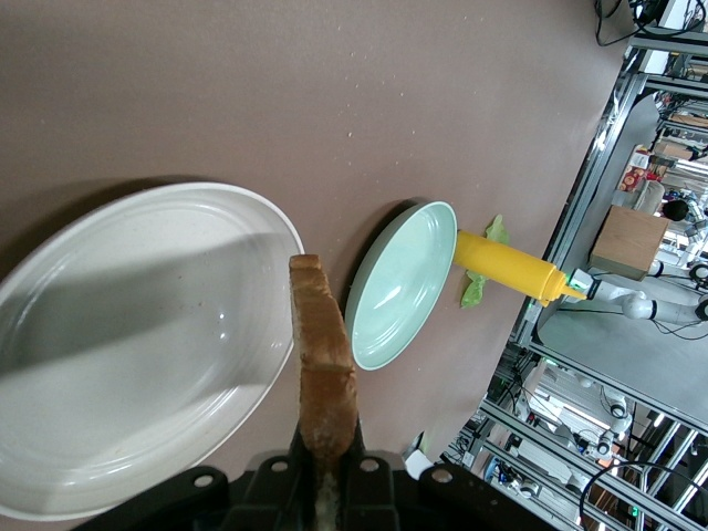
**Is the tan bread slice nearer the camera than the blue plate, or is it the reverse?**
The tan bread slice

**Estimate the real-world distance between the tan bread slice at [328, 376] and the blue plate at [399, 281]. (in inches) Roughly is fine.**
Approx. 15 inches

